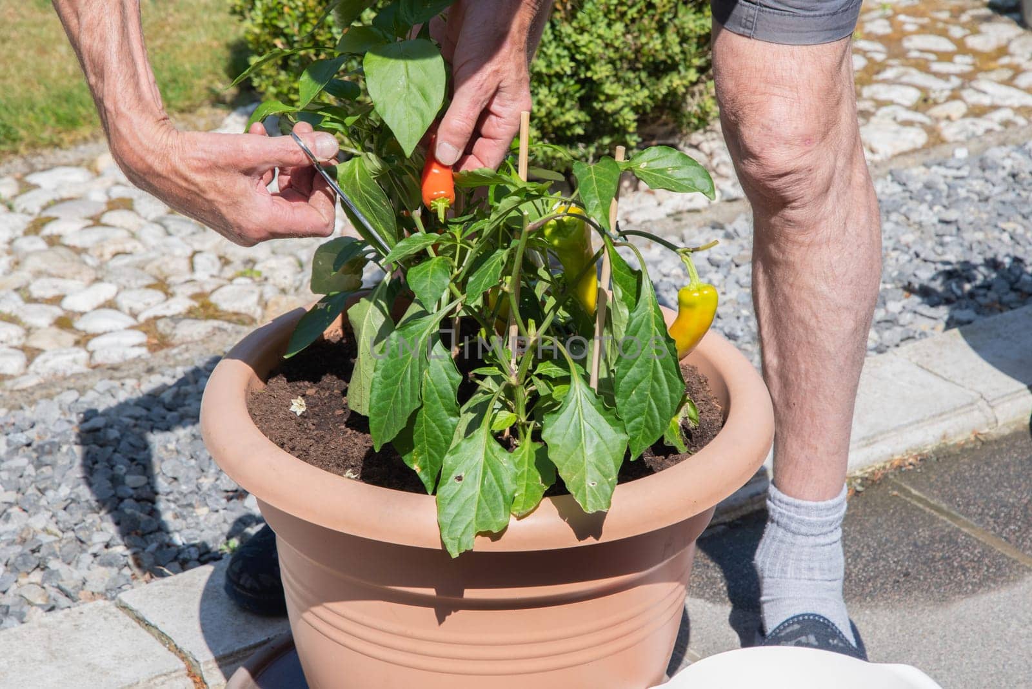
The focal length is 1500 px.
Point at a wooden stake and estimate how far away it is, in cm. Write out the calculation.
Pixel: (515, 287)
Edges: (506, 436), (527, 110)
Size in pixels = √((527 - 506)² + (436 - 110)²) = 327 px
Physical size ≈ 24.4 cm
Depth = focal length × physical size / size in pixels = 1500 × 24.4 / 327 = 111.9 cm
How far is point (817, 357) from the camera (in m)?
1.37
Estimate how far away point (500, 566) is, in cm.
106.0
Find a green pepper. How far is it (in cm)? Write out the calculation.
Pixel: (574, 253)
Edges: (560, 206), (593, 313)
Size in pixels = √((593 - 560)² + (313 - 206)²) = 112 px
Physical size ≈ 8.7 cm
Depth = focal length × physical size / size in pixels = 1500 × 8.7 / 112 = 116.5 cm
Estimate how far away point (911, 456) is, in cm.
175.5
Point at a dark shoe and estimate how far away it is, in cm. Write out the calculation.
Pixel: (814, 635)
Edges: (760, 635), (863, 644)
Size in pixels = √((863 - 760)² + (644 - 635)²) = 103 px
Physical size ≈ 9.3 cm
Depth = focal length × physical size / size in pixels = 1500 × 9.3 / 103 = 135.4 cm
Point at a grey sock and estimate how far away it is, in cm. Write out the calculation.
Pixel: (803, 560)
Edges: (801, 500), (803, 611)
Size in pixels = √((803 - 801)² + (611 - 500)²) = 111 px
Physical size ≈ 10.4 cm
Depth = focal length × physical size / size in pixels = 1500 × 10.4 / 111 = 140.5 cm
